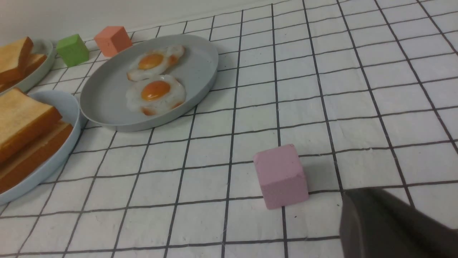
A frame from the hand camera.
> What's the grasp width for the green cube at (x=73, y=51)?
4.2cm
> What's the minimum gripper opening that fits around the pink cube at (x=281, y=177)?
3.4cm
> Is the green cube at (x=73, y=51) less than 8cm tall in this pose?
yes
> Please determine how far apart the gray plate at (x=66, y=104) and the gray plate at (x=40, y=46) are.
22.7cm
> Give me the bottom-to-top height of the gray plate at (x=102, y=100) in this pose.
1.8cm
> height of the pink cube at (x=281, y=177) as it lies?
3.5cm
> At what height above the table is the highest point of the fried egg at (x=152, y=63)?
1.6cm
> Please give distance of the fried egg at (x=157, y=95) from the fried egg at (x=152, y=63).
7.2cm
